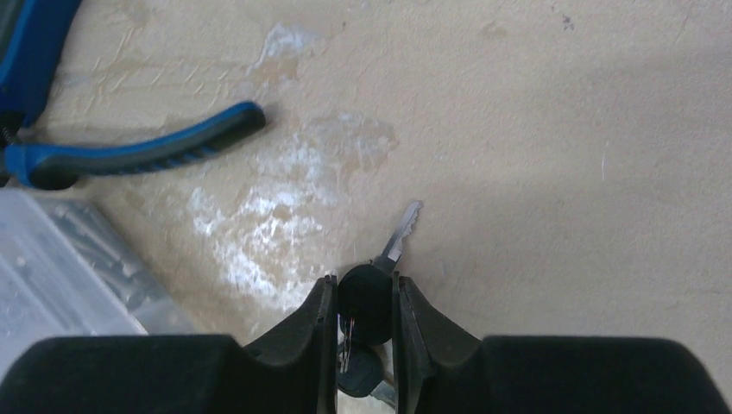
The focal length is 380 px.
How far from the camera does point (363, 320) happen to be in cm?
14.5

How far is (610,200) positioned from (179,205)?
0.179 meters

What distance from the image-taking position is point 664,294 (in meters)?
0.142

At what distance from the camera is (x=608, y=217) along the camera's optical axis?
14.4 cm

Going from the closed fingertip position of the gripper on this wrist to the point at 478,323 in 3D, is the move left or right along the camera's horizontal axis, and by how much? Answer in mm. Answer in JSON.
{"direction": "right", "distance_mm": 45}

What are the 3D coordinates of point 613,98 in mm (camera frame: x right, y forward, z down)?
(92, 142, -44)

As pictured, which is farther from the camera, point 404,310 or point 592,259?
point 592,259

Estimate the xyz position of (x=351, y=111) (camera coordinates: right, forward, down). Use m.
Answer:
(-0.009, 0.154, -0.041)

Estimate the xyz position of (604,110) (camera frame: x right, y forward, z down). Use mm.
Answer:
(89, 143, -39)

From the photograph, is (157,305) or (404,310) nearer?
(404,310)

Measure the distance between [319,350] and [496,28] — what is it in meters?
0.135

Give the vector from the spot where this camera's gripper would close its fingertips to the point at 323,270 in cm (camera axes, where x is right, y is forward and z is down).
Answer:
(-1.9, 1.0, -0.2)

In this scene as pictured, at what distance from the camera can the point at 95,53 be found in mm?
167

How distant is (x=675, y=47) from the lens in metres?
0.139

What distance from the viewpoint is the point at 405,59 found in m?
0.151

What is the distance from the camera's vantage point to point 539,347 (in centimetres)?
3.4

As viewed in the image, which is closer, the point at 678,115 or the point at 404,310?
the point at 404,310

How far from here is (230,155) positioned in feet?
0.529

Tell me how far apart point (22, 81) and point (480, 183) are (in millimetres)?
199

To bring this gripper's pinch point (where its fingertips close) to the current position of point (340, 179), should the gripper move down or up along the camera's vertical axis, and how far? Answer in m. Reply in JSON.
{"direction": "up", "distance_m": 0.040}

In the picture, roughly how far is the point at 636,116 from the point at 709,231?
0.051m

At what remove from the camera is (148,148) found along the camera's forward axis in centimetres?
14.6

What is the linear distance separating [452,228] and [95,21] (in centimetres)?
18.3

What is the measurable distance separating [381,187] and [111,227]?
0.124 meters

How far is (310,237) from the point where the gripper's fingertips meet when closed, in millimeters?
31
